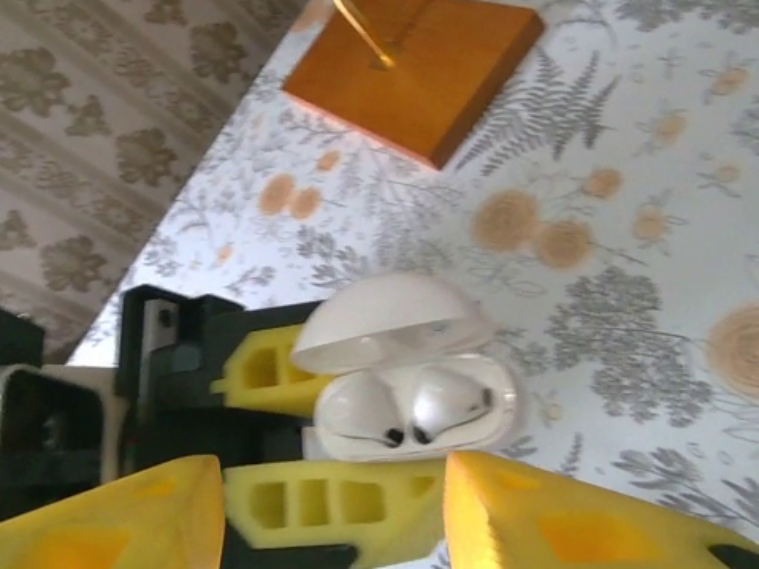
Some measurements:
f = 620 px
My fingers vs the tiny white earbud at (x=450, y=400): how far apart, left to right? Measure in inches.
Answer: right 1.0
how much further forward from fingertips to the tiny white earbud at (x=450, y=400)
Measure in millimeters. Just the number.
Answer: 34
